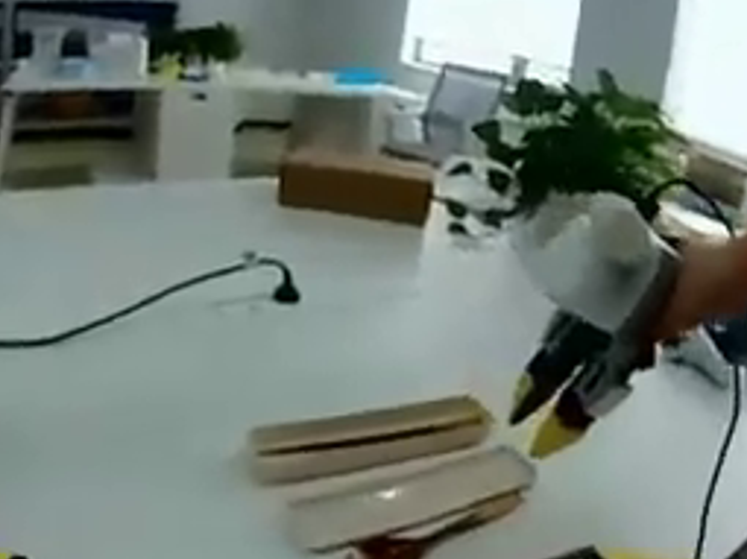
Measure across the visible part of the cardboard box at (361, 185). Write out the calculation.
Actual span ≈ 30.3 cm
Opposite edges: (279, 173), (430, 196)
Apparent span = √((430 − 279)² + (196 − 173)²) = 153 px
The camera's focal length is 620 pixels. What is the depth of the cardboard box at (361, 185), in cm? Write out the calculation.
Distance = focal length × actual span ÷ apparent span = 620 × 30.3 ÷ 153 = 122.8 cm
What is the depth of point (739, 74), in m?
2.393
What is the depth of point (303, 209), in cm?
123.1
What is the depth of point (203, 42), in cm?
358.2
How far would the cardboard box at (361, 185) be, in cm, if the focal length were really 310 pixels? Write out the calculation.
Distance = focal length × actual span ÷ apparent span = 310 × 30.3 ÷ 153 = 61.4 cm
